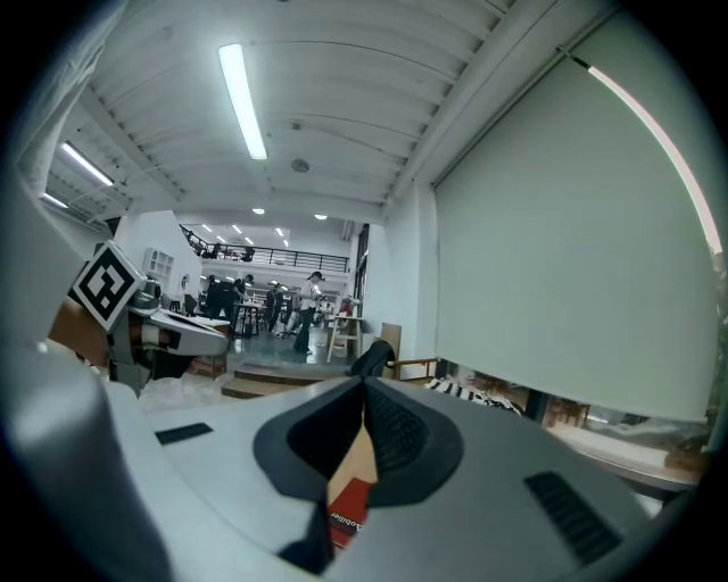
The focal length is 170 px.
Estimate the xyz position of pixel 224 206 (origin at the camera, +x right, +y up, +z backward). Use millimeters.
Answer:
(-2389, 1455, -2213)

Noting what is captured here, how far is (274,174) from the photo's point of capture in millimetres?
1963

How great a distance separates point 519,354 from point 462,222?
105.9 cm

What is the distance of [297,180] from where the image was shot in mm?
2117

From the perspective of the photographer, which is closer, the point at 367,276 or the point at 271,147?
the point at 271,147

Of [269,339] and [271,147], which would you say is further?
[269,339]

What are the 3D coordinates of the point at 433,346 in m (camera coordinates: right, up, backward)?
(0.591, -0.473, -1.443)

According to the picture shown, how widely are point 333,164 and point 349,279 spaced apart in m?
2.690

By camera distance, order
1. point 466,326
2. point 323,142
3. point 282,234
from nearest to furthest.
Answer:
point 466,326, point 323,142, point 282,234

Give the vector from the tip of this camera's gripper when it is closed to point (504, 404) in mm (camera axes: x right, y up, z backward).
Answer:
(558, -394, -404)

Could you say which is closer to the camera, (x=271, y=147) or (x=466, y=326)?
(x=466, y=326)

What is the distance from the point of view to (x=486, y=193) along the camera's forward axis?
0.997 m

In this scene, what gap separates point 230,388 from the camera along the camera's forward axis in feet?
4.861

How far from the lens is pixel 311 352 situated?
299.8 cm

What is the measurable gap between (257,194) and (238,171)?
1.700 ft

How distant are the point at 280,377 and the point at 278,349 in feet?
3.860

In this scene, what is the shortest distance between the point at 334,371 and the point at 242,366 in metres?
1.301

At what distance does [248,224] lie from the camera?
134.79 inches

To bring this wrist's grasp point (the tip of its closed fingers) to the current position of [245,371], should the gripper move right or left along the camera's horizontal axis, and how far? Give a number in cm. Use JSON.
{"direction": "left", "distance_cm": 159.2}

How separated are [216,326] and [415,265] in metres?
2.534

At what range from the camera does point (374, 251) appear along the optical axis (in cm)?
324.6

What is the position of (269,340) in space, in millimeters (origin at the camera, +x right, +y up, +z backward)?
(-2187, -1055, -3454)

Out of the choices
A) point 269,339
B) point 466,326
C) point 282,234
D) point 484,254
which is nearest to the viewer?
point 484,254

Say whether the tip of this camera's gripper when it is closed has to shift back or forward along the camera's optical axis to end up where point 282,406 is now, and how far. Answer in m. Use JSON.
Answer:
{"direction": "back", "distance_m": 0.041}

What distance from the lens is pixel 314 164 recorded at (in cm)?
183.6

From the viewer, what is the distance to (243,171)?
179.9cm

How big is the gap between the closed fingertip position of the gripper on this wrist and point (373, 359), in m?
1.367
